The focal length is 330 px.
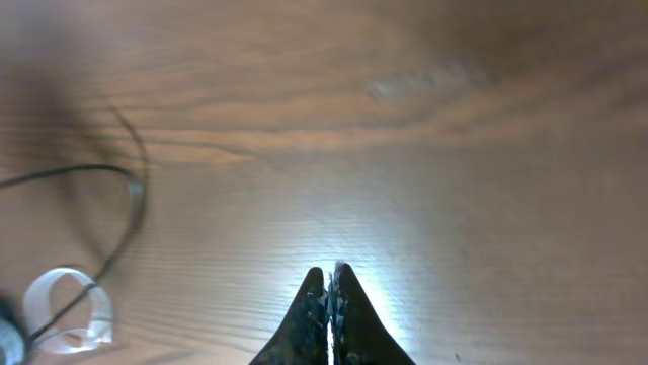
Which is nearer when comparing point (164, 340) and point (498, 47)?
point (498, 47)

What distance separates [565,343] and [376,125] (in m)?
0.200

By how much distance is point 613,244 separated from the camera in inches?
8.29

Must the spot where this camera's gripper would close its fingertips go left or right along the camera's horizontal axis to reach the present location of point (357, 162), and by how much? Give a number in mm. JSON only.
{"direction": "right", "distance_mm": 29}

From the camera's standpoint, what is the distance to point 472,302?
239 millimetres

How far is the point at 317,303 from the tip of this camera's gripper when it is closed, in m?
0.018

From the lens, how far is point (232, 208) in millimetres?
291

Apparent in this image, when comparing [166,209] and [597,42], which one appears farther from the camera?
[166,209]

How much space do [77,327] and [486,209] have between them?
0.433 meters

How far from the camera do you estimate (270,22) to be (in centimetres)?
26.6

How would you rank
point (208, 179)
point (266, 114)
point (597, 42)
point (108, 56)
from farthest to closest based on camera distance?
1. point (108, 56)
2. point (208, 179)
3. point (266, 114)
4. point (597, 42)

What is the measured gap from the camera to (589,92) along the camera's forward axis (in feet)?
0.682

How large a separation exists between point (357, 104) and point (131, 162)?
0.750 ft

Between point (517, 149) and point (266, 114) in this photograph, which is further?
point (266, 114)

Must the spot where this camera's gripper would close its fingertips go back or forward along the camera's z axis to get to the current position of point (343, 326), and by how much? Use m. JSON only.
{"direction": "back", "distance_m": 0.028}

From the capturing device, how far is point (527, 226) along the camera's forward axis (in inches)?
8.83

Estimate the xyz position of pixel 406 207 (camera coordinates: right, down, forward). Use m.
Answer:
(0.064, 0.020, 0.247)

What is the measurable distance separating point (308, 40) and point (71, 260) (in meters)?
0.342

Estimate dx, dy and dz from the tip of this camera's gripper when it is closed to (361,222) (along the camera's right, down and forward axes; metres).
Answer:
(0.032, -0.002, 0.163)

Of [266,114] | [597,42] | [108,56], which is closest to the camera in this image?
[597,42]

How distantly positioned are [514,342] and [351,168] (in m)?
0.171

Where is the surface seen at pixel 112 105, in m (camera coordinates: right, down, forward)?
(-0.205, -0.074, 0.321)

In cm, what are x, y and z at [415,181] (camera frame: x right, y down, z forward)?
(7.0, 0.1, 24.4)

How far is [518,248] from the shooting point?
227 millimetres

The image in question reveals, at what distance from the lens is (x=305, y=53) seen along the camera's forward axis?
0.854 feet

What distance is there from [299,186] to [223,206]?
0.247 feet

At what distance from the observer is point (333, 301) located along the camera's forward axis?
0.257 feet
